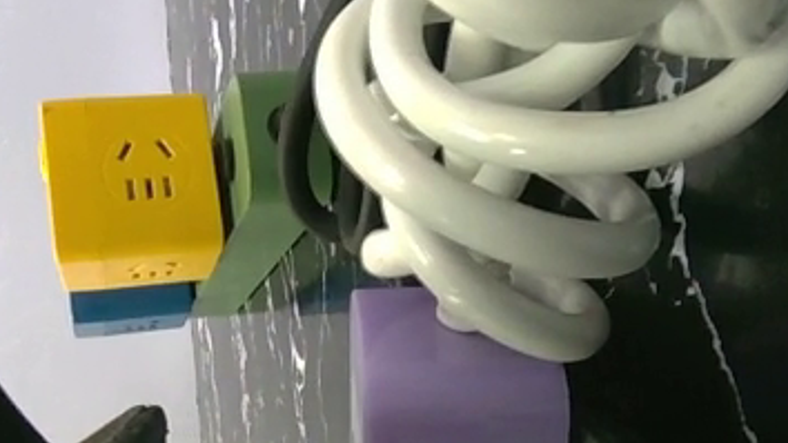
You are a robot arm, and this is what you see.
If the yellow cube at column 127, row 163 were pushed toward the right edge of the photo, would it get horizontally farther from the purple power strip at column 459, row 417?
no
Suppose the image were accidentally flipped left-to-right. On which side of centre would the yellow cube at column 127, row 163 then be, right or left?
right
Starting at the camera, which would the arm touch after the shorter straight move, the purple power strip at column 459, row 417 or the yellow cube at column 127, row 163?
the purple power strip
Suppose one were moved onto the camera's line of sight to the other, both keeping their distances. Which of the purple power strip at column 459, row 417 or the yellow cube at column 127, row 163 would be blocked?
the yellow cube
